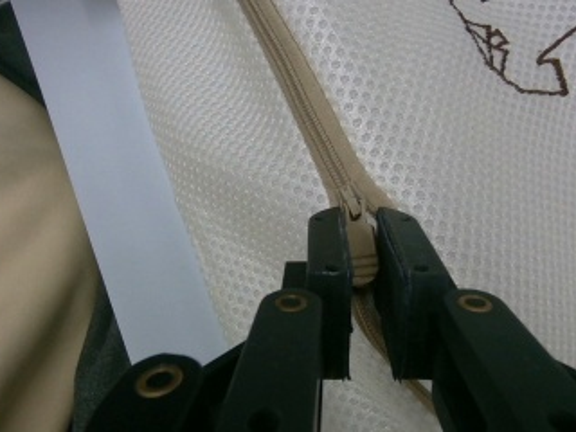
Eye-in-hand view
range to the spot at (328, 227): 3.6 in.
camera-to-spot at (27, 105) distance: 10.3 in.
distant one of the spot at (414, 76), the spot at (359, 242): The spot at (414, 76).
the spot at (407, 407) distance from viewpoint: 3.9 in.
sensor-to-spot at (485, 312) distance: 2.5 in.
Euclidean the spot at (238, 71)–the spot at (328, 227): 3.3 in.
